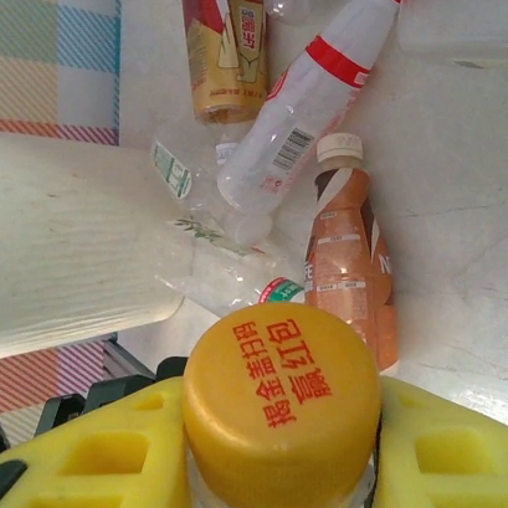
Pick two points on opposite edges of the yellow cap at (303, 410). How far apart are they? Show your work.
Physical span ≈ 3.0 cm
Endpoints: (183, 410), (379, 410)
Apparent span = 379 - 183 = 196 px
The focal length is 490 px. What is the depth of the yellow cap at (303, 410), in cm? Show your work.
Distance = focal length * physical span / apparent span = 490 * 3.0 / 196 = 7.5 cm
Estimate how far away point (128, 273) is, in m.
0.485
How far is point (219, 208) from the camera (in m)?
0.422
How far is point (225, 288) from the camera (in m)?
0.403
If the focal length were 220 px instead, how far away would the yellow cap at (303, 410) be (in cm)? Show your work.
Distance = focal length * physical span / apparent span = 220 * 3.0 / 196 = 3.4 cm
